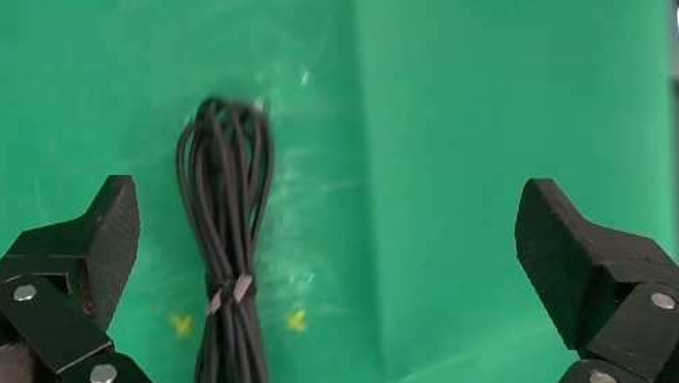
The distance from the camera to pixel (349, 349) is 12.2 inches.
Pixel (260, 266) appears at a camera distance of 12.0 inches.
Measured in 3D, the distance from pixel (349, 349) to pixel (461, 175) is 4.1 inches.
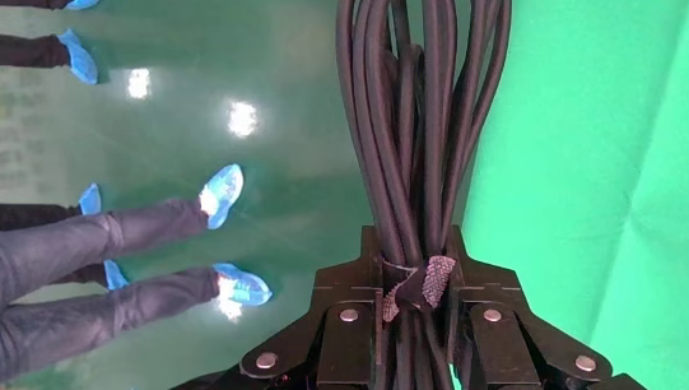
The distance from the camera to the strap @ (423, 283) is 5.6 inches.
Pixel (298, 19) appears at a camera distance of 53.2 inches.
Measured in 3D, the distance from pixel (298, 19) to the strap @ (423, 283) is 50.8 inches.
